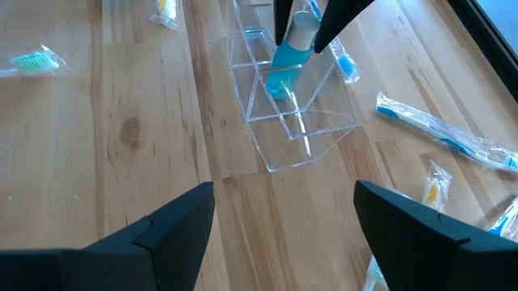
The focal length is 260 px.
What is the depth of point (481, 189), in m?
0.280
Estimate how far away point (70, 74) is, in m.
0.252
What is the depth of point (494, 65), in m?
0.364
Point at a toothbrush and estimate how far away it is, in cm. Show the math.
Location: (33, 64)
Opposite edges: (26, 55), (30, 75)
Size in pixels = sqrt((30 - 26)^2 + (75 - 55)^2) = 20 px
Physical size ≈ 1.8 cm
Distance from the camera = focal length * physical size / size in pixels = 260 * 1.8 / 20 = 23.4 cm
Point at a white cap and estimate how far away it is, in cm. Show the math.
Location: (304, 27)
Opposite edges: (290, 26), (314, 34)
Size in pixels = sqrt((314 - 290)^2 + (34 - 26)^2) = 25 px
Physical size ≈ 2.0 cm
Distance from the camera = focal length * physical size / size in pixels = 260 * 2.0 / 25 = 20.8 cm
